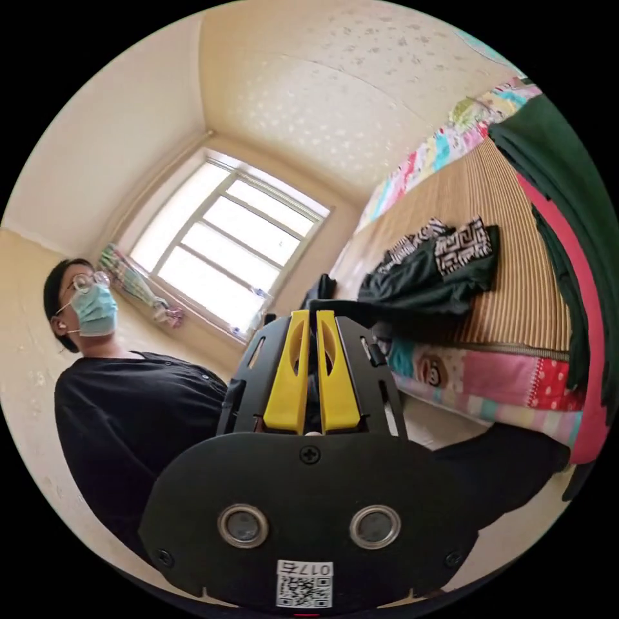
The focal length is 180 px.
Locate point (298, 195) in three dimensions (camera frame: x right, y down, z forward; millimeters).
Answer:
(-162, -1747, 2264)

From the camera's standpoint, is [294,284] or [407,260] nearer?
[407,260]

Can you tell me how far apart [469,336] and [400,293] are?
0.282m

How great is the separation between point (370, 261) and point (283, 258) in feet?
5.406

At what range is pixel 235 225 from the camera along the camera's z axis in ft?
7.367

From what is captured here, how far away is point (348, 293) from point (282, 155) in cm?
244.7

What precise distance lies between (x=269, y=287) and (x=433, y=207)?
207.1 cm

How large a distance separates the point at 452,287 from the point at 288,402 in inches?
17.75

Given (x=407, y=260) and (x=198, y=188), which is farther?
(x=198, y=188)

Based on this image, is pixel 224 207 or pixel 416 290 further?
pixel 224 207

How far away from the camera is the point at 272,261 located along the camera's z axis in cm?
235.0

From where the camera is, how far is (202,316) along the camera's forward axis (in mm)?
2053

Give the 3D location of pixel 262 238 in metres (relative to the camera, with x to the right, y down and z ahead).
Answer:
(-0.660, -1.083, 2.341)

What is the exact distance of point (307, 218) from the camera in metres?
2.486

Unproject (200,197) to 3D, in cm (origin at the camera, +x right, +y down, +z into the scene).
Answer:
(-166.2, -181.0, 210.7)

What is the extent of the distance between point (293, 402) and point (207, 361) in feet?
7.751

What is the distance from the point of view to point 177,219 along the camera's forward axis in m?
2.039

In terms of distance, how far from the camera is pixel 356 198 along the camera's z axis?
88.22 inches

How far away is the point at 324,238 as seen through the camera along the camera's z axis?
2.272m

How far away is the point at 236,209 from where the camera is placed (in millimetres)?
2246

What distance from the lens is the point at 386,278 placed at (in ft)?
2.024
